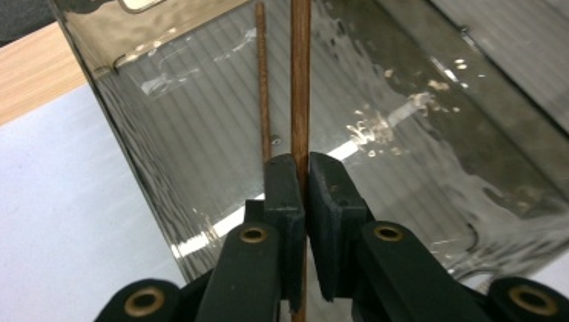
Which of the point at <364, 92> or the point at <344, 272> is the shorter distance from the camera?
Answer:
the point at <344, 272>
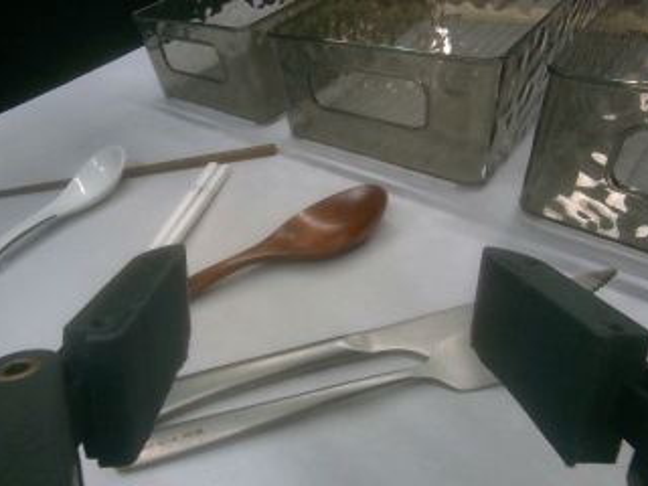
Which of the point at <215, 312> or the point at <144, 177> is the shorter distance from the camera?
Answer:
the point at <215, 312>
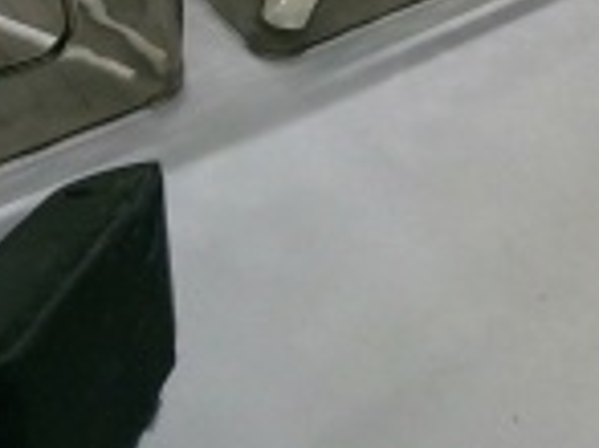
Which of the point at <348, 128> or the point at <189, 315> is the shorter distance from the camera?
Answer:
the point at <189, 315>
